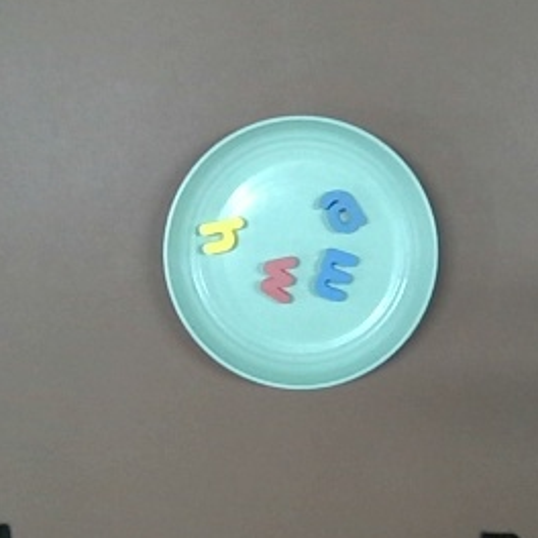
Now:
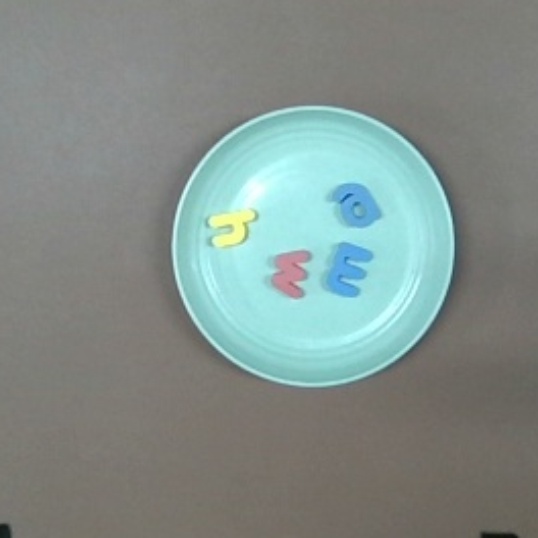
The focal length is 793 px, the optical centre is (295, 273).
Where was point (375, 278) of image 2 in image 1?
[362, 282]
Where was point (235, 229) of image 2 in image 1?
[224, 236]
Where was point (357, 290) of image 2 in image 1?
[345, 294]
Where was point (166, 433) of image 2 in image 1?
[159, 438]
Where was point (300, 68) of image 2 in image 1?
[285, 80]
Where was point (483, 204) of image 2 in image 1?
[466, 209]
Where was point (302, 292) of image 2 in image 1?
[291, 297]
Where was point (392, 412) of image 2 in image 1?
[381, 414]
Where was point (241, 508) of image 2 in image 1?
[234, 511]
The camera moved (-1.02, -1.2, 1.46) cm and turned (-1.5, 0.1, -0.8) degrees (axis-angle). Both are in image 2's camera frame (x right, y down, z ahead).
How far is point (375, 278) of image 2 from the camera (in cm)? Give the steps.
Same point in image 1: (362, 282)
Lens distortion: small
Corrected for the turn = (362, 282) rotated by (1.5, -0.1, 0.8) degrees = (361, 262)
Parallax in y = 262 - 278 = -16 px
Pixels from centre = 262 - 273 = -11 px
Depth = (focal length × move down - pixels from centre × move ahead) / parallax = (793 × (-1.2) - (-11) × 1.46) / (-16) = (-951.6 - (-16.06)) / (-16) = -935.54 / (-16) = 58.5 cm
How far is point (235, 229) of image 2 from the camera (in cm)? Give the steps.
Same point in image 1: (224, 236)
Lens distortion: small
Corrected for the turn = (224, 236) rotated by (1.5, -0.1, 0.8) degrees = (223, 214)
Parallax in y = 214 - 229 = -15 px
Pixels from centre = 214 - 273 = -59 px
Depth = (focal length × move down - pixels from centre × move ahead) / parallax = (793 × (-1.2) - (-59) × 1.46) / (-15) = (-951.6 - (-86.14)) / (-15) = -865.46 / (-15) = 57.7 cm
